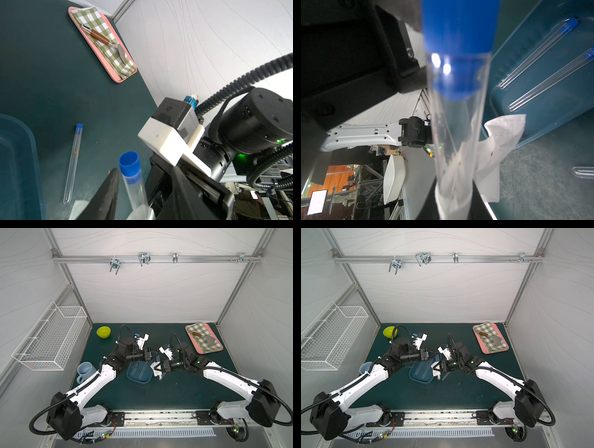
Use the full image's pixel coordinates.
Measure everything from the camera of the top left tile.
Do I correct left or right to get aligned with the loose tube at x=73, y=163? left
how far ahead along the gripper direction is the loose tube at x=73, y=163 13.4 cm
